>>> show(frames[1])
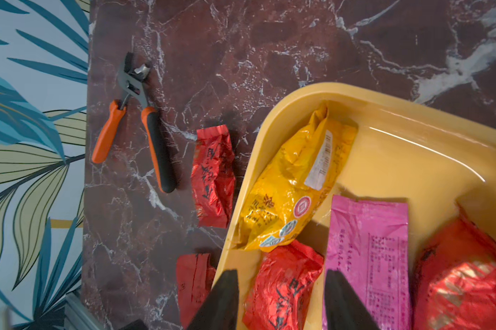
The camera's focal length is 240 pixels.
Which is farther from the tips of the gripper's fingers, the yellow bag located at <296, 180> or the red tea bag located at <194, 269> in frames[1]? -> red tea bag
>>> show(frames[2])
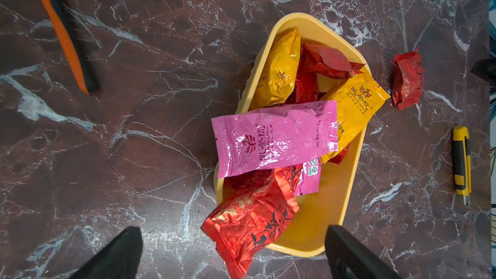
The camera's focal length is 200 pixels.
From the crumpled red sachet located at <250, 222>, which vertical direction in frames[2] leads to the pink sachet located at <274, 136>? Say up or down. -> up
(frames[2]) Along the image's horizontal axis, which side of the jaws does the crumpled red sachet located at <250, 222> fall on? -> right
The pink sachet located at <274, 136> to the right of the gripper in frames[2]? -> Yes
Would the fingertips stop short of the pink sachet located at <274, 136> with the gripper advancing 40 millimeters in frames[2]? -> Yes
